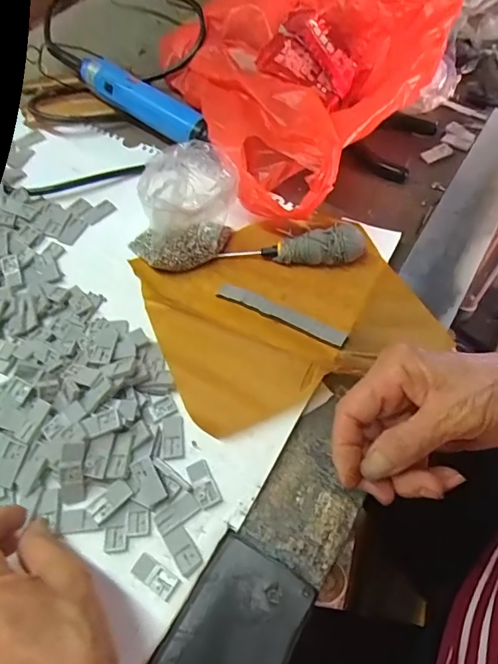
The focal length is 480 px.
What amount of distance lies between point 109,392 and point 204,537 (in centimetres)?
10.7

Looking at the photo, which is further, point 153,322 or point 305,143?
point 305,143

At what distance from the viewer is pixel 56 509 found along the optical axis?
0.958 feet

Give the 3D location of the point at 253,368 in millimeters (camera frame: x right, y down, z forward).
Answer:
(3, 24, 316)

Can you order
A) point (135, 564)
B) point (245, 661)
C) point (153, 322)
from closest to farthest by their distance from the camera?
point (245, 661) → point (135, 564) → point (153, 322)

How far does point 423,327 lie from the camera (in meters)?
0.326

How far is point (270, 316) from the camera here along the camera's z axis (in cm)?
36.3

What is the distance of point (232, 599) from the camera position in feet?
0.841

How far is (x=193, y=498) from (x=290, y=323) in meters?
0.143

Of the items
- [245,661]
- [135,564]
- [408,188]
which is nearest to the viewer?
[245,661]

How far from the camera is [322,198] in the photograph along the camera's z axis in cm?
37.3

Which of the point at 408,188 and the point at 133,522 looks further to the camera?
the point at 408,188

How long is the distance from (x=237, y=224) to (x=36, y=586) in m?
0.313

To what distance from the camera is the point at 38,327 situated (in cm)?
36.0

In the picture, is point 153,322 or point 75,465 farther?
point 153,322

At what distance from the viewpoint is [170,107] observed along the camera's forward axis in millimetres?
463

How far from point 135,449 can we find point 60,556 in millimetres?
78

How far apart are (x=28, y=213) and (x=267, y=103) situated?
23.8 centimetres

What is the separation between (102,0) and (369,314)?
2.102 ft

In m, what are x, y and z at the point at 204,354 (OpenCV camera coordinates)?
(-0.030, 0.016, 0.326)

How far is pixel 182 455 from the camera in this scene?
1.001 ft

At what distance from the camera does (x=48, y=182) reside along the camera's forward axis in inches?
18.13

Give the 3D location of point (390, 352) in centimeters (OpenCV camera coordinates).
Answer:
(7.9, 1.2, 26.7)
